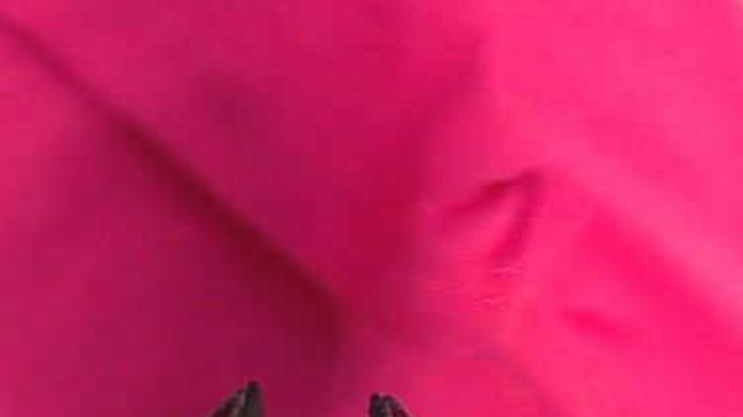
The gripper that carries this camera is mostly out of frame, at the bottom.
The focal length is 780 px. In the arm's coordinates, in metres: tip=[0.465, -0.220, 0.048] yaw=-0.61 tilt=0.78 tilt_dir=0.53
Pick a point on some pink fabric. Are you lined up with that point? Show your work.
Pink fabric: pixel (147, 123)
Spot straight below the gripper: (267, 369)
Offset right in the image ≈ -0.026 m
Offset up in the image ≈ 0.054 m
Image right, in the arm's axes = (cos(yaw), sin(yaw)) = (cos(-0.61), sin(-0.61)) = (0.820, -0.573)
Image up, in the arm's axes = (-sin(yaw), cos(yaw)) = (0.573, 0.820)
Move = offset right × image right + offset up × image up = -0.026 × (0.820, -0.573) + 0.054 × (0.573, 0.820) = (0.010, 0.059) m
New position = tip + move = (0.465, -0.220) + (0.010, 0.059) = (0.475, -0.161) m
Length of the move = √(0.010² + 0.059²) = 0.060 m
Lined up (within 0.02 m)? 0.060 ≥ 0.02, so no
